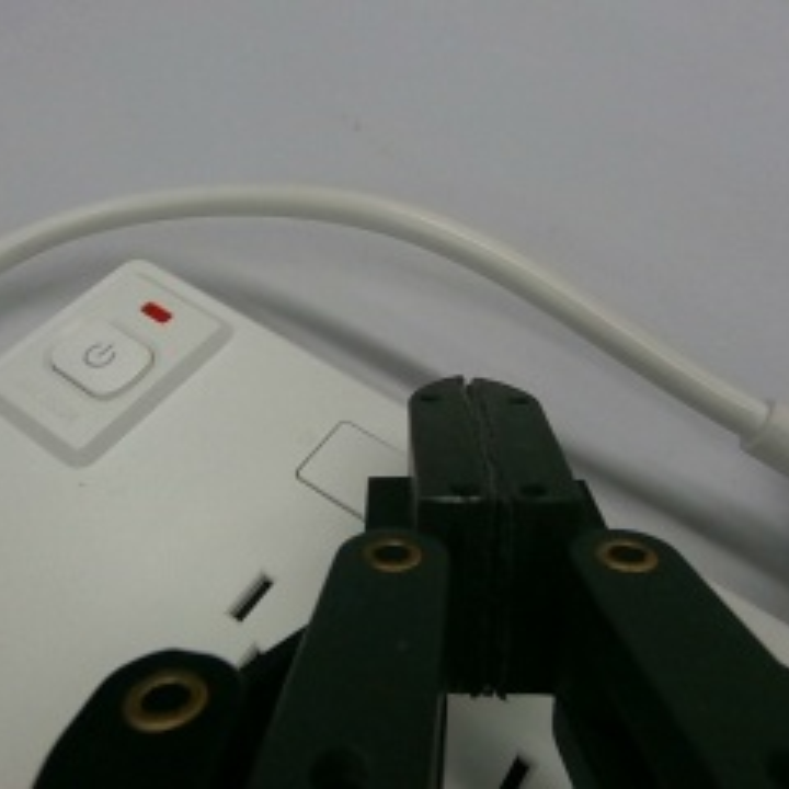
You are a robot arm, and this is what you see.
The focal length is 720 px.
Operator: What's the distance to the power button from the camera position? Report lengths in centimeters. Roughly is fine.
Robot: Approximately 13 centimeters.
